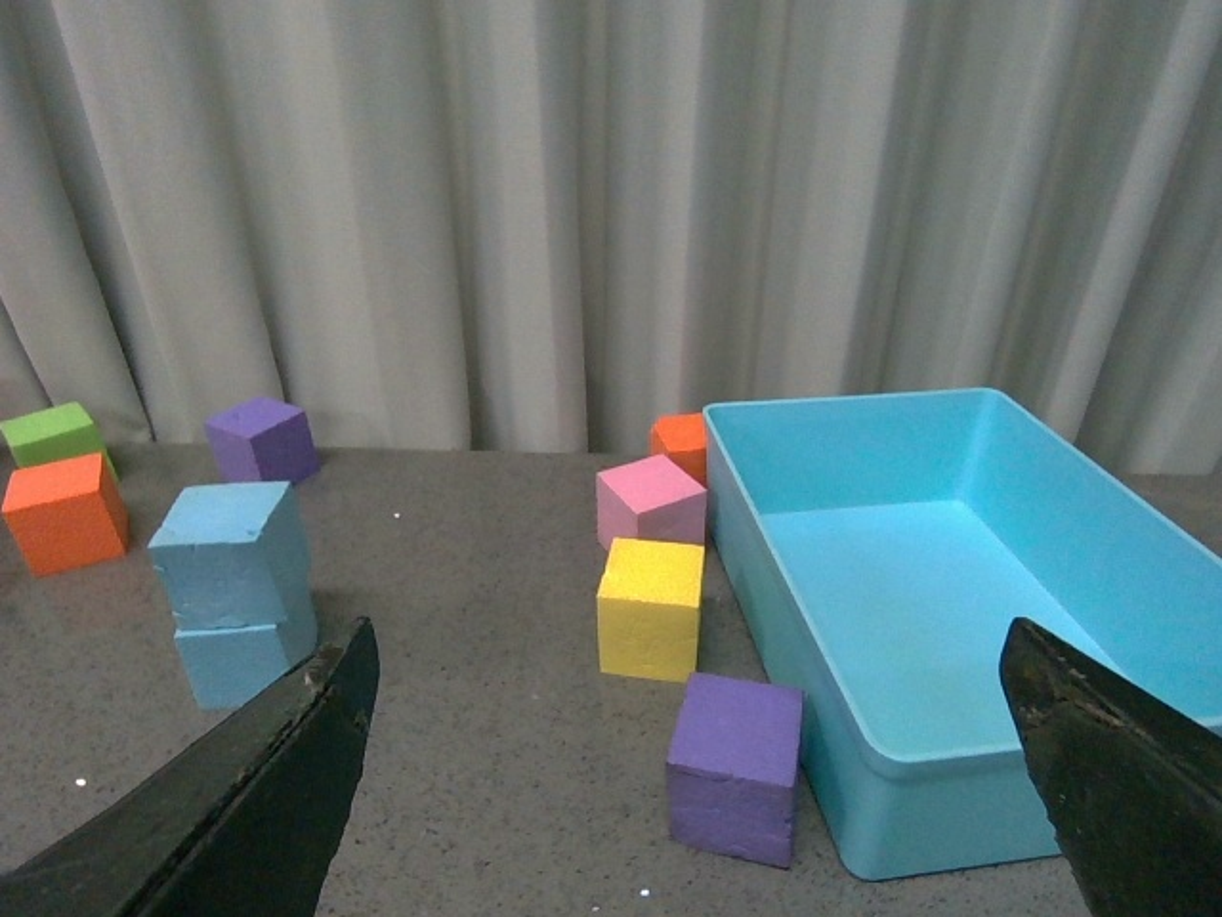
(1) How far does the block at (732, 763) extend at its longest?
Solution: 8.2 cm
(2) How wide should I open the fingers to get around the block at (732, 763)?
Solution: 5.8 cm
